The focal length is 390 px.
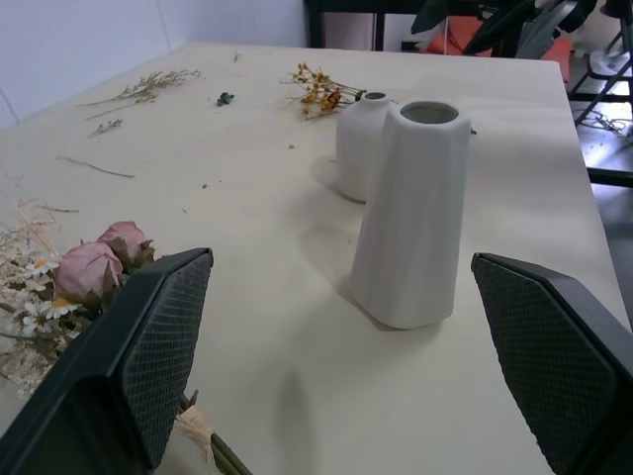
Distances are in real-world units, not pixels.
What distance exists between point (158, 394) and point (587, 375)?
0.07m

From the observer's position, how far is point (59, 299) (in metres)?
0.21

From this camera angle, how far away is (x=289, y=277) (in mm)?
304

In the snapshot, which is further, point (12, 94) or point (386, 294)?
point (12, 94)

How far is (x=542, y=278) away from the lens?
76mm

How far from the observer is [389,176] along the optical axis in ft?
0.69

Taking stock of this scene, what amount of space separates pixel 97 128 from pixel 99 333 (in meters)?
0.60

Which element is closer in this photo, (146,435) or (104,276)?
(146,435)

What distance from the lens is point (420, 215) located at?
211 mm

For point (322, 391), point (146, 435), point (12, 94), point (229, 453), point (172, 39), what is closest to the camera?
point (146, 435)

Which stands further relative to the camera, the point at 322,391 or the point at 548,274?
the point at 322,391

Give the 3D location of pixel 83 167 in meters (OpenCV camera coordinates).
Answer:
(-0.283, -0.088, 0.467)

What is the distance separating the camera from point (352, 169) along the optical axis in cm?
34.1

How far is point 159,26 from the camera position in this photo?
2.632 feet

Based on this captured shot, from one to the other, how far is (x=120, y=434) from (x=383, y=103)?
0.31m

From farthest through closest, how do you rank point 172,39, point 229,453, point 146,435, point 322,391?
point 172,39
point 322,391
point 229,453
point 146,435

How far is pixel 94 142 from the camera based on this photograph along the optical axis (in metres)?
0.53

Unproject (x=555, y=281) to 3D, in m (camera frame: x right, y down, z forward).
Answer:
(0.046, 0.008, 0.074)

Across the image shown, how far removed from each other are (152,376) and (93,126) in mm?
622

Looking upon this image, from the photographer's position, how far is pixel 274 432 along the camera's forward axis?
217 mm

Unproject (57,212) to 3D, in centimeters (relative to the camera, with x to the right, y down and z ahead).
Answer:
(-26.1, -2.8, 38.7)

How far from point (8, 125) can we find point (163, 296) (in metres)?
0.72

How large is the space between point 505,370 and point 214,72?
0.79 m
